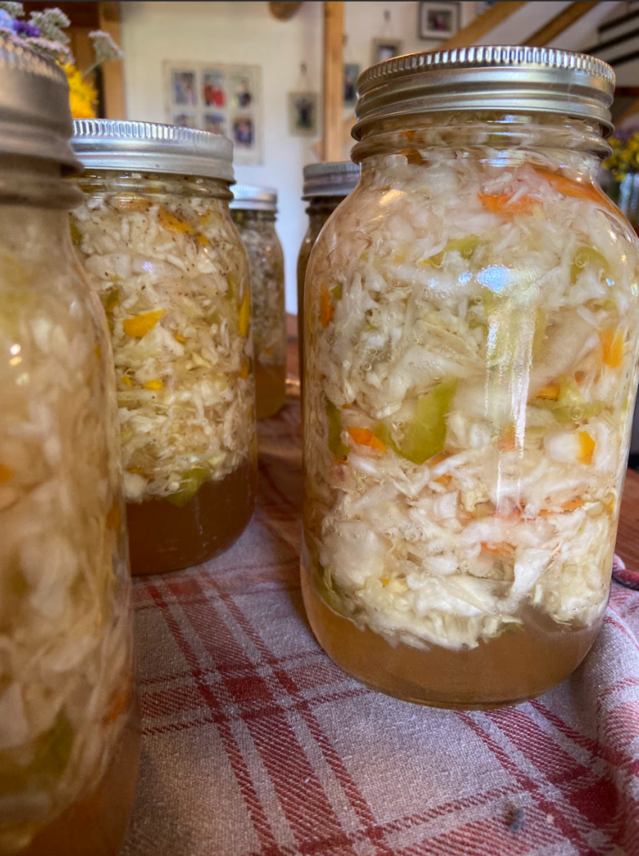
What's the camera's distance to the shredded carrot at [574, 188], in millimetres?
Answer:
355 millimetres.
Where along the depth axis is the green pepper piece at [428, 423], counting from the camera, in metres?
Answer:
About 0.349 metres.
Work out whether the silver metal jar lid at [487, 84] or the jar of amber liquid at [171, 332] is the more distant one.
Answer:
Probably the jar of amber liquid.
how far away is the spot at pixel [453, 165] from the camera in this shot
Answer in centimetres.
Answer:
It's 35.3 centimetres away.
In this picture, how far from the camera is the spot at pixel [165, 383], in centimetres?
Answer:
Maybe 44.3 centimetres.
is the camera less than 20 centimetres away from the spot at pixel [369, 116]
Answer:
No
